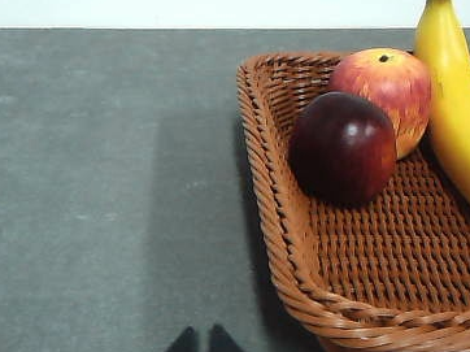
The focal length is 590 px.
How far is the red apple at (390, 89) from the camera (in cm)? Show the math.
Physical span ~ 6.7 cm
Edge pixels: (356, 53), (426, 128)
Span in pixels = sqrt((426 - 356)**2 + (128 - 53)**2) = 103 px
Depth = focal length * physical span / span in pixels = 590 * 6.7 / 103 = 38.4 cm
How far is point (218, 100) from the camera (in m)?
0.523
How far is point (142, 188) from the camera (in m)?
0.395
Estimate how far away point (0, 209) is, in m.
0.371
